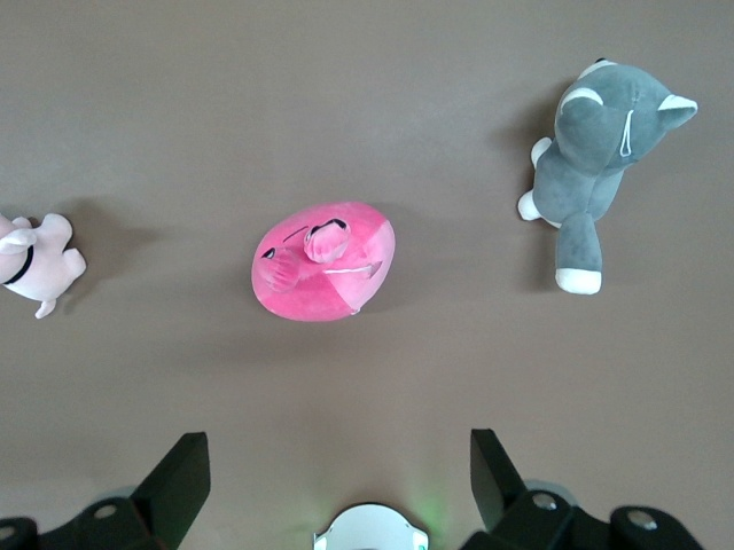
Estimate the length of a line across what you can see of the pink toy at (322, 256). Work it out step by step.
Physical span ≈ 14.2 cm
Edge pixels: (322, 204), (322, 320)
Span in the image = 320 - 204 = 116 px
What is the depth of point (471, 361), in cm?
67.0
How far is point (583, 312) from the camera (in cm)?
65.1
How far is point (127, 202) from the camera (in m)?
0.631
